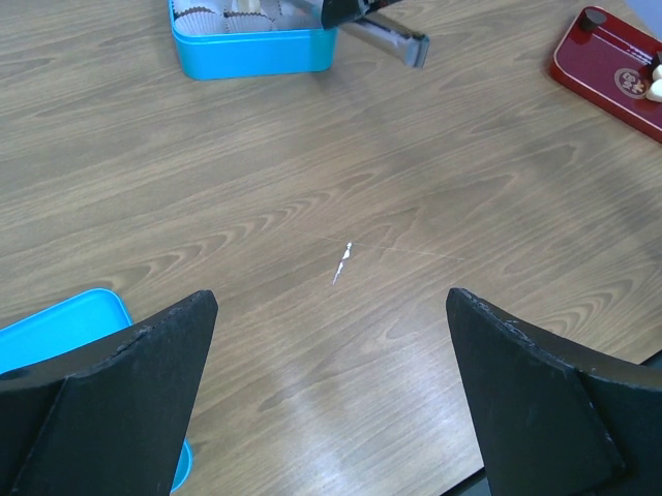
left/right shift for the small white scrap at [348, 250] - Right: 17mm.
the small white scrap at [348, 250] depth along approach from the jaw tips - 188mm.
